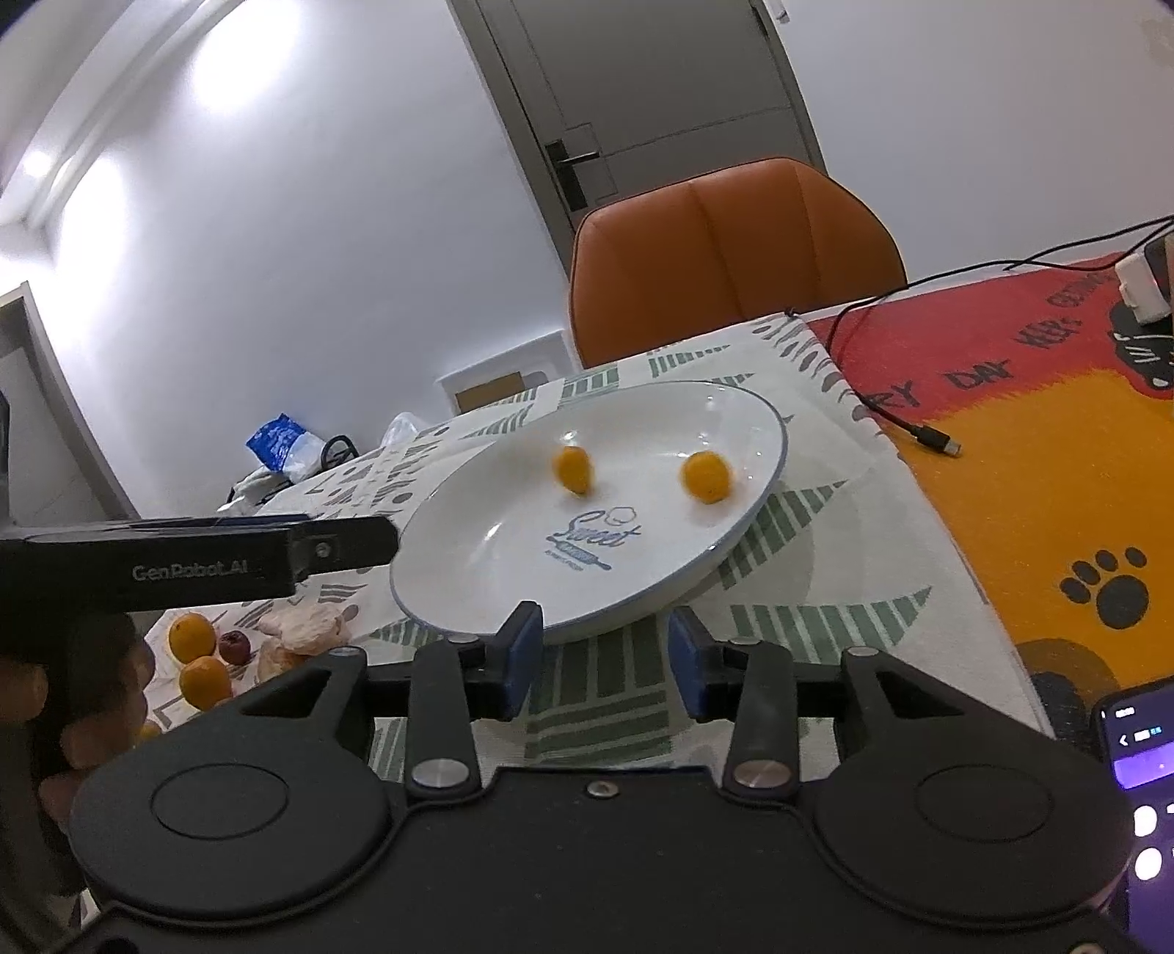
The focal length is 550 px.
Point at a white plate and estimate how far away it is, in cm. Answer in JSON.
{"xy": [499, 538], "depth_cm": 31.2}
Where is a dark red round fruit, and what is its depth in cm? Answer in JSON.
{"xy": [234, 647], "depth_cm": 30.2}
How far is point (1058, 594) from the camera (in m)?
0.148
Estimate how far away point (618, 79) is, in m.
1.309
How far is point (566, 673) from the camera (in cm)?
21.4
